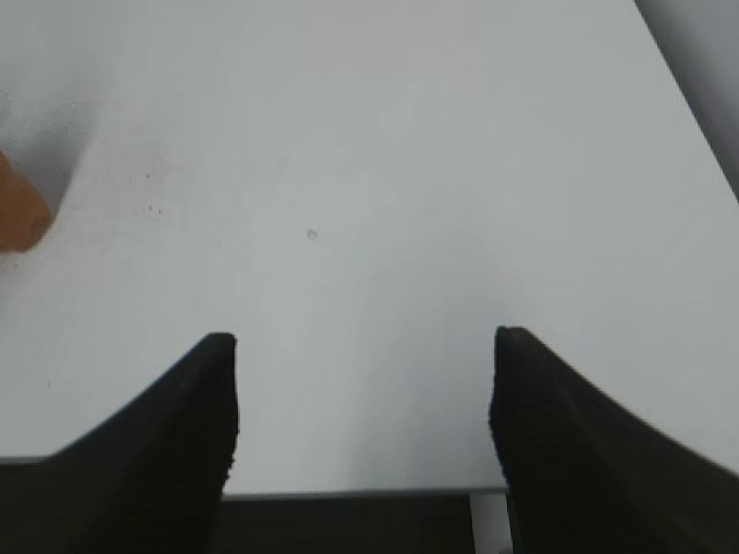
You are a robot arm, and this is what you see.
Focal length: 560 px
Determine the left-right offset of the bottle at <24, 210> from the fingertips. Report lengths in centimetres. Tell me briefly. That's 24.0 cm to the left.
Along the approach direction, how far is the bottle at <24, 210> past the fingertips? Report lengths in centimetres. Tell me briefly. Approx. 29.5 cm.
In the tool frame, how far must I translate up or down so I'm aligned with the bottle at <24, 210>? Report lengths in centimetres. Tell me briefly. Move the gripper 6.7 cm down.
